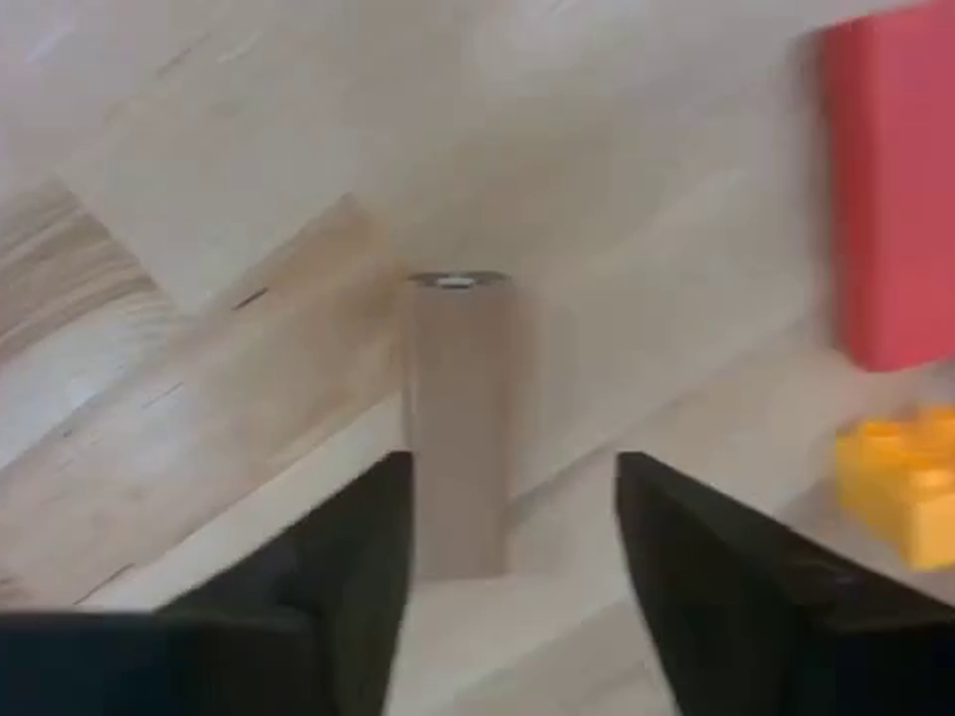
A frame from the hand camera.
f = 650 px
To stop the yellow cube near (x=946, y=488) from being pushed sideways into the plain wooden bar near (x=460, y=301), which side of the yellow cube near (x=946, y=488) should a stopper go on, left or right, as the camera sees it?
Answer: left
Scanning the image left to right, which of the yellow cube near (x=946, y=488) or the plain wooden bar would the arm reach last?
Answer: the yellow cube
If y coordinates were measured upward from the bottom edge of the photo, which of the yellow cube near (x=946, y=488) or the plain wooden bar would have the smaller y?
Answer: the yellow cube
